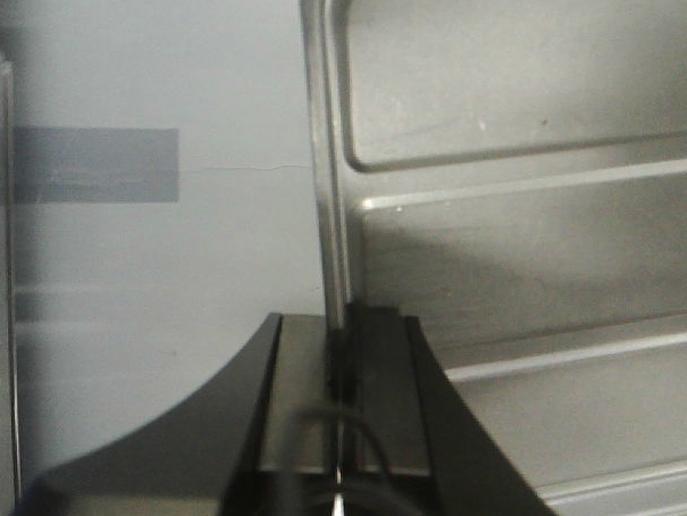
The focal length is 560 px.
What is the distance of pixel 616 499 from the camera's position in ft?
0.513

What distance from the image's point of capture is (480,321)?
0.144 metres

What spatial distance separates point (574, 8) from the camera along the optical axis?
130 millimetres

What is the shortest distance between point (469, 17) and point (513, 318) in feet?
0.241

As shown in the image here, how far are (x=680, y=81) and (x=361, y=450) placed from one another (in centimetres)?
11.9

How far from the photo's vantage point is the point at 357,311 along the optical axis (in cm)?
12.1

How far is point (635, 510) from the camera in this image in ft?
0.515

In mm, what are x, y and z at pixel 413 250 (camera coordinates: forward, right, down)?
(137, 17, -2)

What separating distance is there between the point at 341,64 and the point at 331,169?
0.023m

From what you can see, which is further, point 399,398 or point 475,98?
point 475,98

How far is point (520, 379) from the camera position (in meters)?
0.149

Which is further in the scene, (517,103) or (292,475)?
(517,103)

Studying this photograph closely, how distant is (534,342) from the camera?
14.6cm

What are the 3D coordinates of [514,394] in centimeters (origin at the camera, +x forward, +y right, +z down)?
(15.0, 4.4, 3.5)

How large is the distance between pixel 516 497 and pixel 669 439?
0.114 metres

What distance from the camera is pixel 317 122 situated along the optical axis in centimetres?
11.6

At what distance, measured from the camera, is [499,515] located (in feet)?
0.206

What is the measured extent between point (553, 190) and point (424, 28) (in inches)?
2.01

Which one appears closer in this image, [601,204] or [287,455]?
[287,455]

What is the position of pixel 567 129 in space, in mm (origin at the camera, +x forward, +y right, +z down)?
(136, 54, -31)
